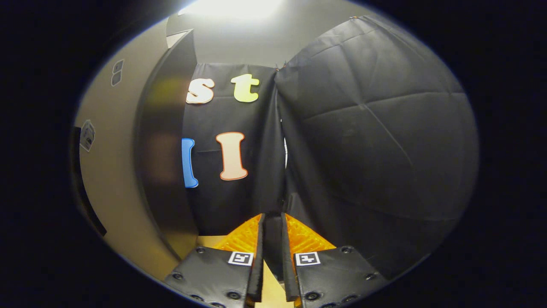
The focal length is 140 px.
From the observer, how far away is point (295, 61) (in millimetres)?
639

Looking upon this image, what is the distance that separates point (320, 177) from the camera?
0.573 m

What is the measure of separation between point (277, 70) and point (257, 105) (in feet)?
1.508

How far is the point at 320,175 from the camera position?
575 millimetres

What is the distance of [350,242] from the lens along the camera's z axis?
0.391 metres

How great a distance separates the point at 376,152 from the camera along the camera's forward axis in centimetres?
31.0

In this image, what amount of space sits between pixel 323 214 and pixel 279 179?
35.7 centimetres

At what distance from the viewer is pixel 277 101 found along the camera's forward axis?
87.3 cm

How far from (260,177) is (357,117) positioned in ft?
2.101

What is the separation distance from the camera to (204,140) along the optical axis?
2.252 ft

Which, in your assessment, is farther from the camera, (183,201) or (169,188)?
(183,201)

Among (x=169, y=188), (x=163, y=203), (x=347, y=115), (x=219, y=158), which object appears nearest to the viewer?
(x=163, y=203)

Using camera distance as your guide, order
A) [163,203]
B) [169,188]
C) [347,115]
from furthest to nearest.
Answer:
[347,115], [169,188], [163,203]

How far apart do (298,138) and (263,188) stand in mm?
394

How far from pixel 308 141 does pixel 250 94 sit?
54.4 cm

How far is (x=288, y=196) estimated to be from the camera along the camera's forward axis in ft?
2.638

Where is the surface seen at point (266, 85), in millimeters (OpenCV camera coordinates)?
(-58, -594, 871)

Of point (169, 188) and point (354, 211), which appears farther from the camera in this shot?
point (354, 211)

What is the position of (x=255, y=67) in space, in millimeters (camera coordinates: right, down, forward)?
(-145, -790, 848)

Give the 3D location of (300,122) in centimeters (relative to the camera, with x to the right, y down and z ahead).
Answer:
(13.1, -20.0, 65.9)

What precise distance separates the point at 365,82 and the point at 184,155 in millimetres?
844

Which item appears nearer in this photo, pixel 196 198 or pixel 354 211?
pixel 354 211

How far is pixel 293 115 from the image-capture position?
72.3 cm
